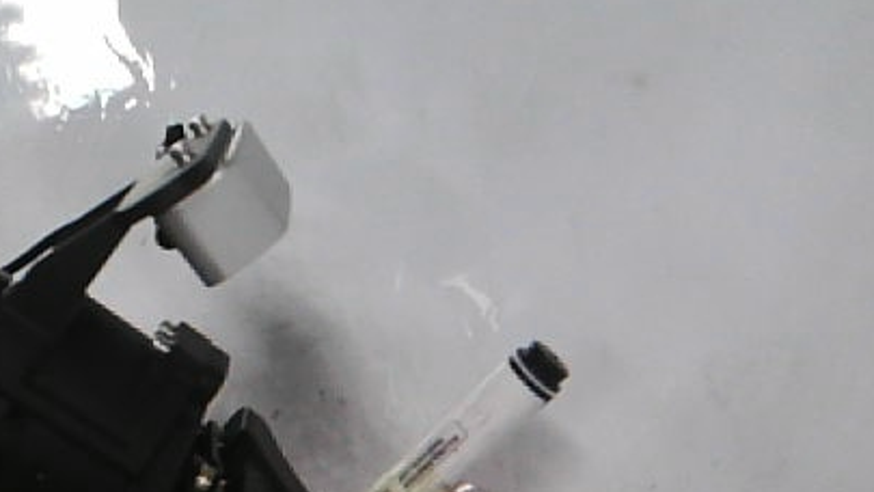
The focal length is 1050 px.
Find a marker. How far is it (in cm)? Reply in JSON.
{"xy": [519, 389], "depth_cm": 26.4}
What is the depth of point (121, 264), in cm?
45.3
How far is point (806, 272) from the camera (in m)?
0.28
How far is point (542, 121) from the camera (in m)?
0.33
